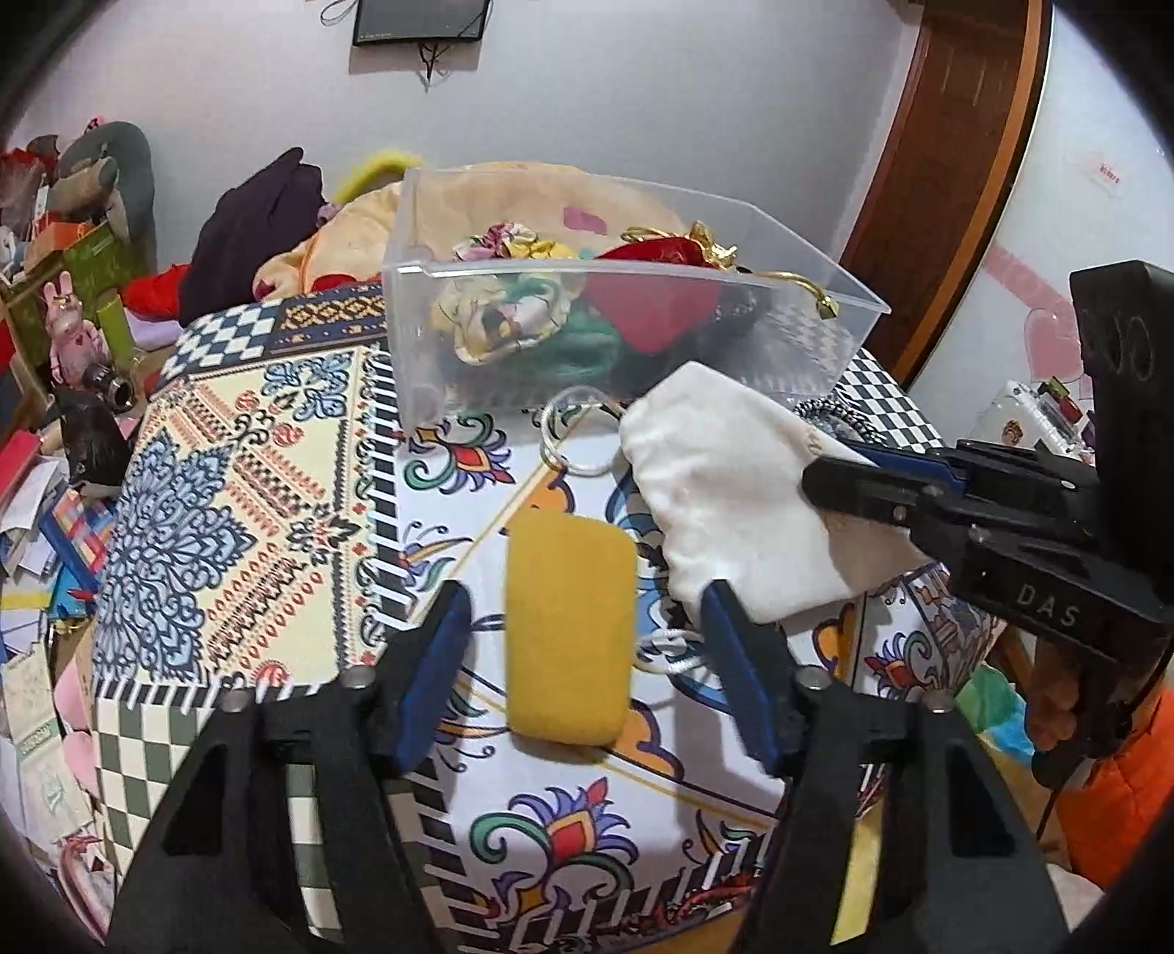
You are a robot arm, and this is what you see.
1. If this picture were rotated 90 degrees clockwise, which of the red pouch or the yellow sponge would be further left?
the yellow sponge
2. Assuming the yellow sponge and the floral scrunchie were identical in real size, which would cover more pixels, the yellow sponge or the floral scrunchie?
the yellow sponge
